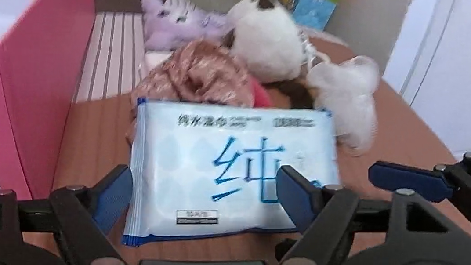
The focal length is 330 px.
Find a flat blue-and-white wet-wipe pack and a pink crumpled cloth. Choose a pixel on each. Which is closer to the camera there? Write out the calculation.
Flat blue-and-white wet-wipe pack: at (232, 171), depth ≈ 14.6 cm
Pink crumpled cloth: at (197, 78), depth ≈ 18.5 cm
Comparison: 14.6 < 18.5
Closer: flat blue-and-white wet-wipe pack
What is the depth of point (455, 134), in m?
0.843
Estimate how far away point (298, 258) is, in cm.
6.1
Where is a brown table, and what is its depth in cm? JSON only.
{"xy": [92, 131], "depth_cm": 22.7}
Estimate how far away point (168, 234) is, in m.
0.131
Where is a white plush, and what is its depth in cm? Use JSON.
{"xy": [266, 42], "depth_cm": 27.2}
